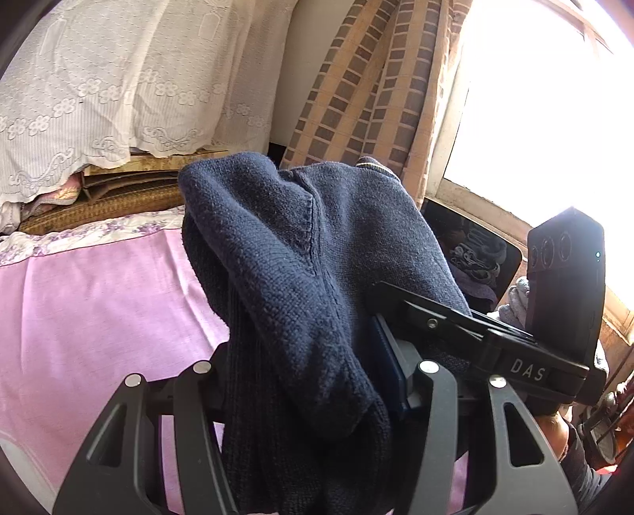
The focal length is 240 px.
Query: what is distance of the navy knitted sweater seen at (300,278) to the camera
No need to be exact. Tell me briefly.
Result: I'd estimate 9 cm.
Query: What depth does the camera see the brown checked curtain seen at (369,88) at? No need to be exact. Tell me briefly.
Result: Its depth is about 51 cm.
Query: The surface at (275,54) is how far from the camera? No need to be exact. Tell me briefly.
Result: About 55 cm from the camera.
Query: The surface at (260,406) vs the surface at (504,225): is the first one nearer the camera?
Result: yes
